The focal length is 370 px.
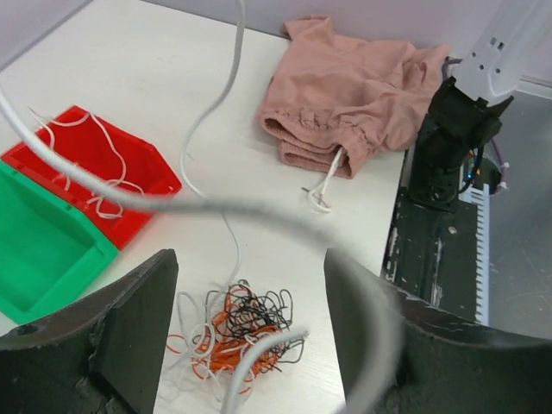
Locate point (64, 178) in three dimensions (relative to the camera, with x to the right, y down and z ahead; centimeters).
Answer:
(-29.6, -4.0, 50.1)

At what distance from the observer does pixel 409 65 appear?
27.97 inches

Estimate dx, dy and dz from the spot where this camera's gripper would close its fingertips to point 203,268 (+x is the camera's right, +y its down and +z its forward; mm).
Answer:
(-80, 58, 311)

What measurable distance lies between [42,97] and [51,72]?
6.9cm

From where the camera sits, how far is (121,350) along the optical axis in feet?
0.27

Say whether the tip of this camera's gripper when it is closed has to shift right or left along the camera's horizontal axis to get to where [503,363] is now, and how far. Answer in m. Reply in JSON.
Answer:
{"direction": "right", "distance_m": 0.038}

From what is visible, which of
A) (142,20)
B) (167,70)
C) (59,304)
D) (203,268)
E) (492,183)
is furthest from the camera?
(142,20)

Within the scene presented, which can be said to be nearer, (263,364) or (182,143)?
(263,364)

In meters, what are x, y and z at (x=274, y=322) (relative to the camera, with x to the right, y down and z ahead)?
(-0.002, 0.130, 0.422)

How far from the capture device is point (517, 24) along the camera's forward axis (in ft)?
1.30

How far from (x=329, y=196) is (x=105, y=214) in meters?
0.31

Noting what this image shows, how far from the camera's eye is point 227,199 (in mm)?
523

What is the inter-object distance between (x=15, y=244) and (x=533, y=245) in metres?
0.69

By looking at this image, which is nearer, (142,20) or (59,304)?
(59,304)

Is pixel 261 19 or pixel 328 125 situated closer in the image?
pixel 328 125

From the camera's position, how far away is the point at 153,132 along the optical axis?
58.0 cm

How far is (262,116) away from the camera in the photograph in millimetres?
553

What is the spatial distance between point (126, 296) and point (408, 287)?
444 millimetres

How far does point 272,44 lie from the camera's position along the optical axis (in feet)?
2.45

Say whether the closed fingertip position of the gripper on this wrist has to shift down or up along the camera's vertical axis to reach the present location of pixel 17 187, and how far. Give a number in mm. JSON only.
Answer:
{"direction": "up", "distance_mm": 43}

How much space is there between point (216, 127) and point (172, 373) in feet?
1.23

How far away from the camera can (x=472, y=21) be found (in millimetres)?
716

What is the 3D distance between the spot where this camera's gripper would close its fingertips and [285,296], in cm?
31.8

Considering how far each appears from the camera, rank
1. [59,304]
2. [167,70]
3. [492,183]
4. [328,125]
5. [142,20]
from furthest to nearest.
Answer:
[142,20] → [167,70] → [492,183] → [328,125] → [59,304]

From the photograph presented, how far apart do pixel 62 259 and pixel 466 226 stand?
541 millimetres

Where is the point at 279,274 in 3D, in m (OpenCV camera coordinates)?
(0.004, 0.085, 0.468)

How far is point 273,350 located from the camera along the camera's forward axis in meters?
0.40
